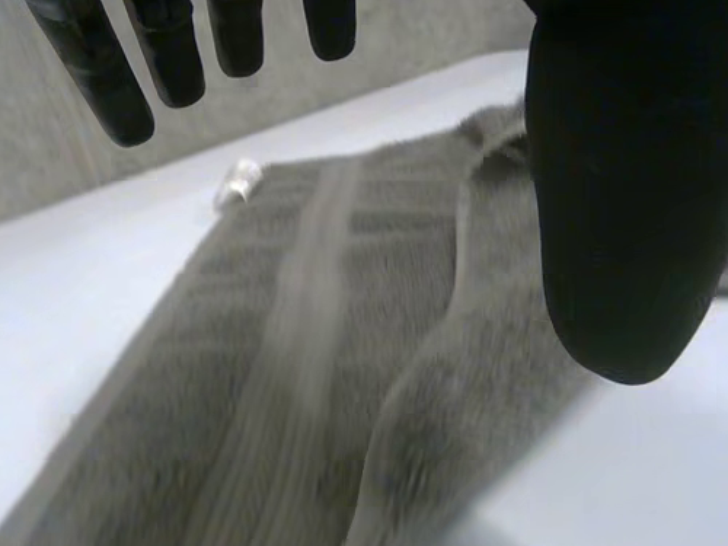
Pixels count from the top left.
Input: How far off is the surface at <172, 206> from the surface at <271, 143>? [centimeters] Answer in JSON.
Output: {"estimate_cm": 19.4}
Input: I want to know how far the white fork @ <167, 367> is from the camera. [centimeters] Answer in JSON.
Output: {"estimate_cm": null}
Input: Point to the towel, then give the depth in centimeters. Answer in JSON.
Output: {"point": [316, 383], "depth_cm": 21.6}
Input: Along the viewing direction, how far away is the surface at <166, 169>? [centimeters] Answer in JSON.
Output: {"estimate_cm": 64.1}
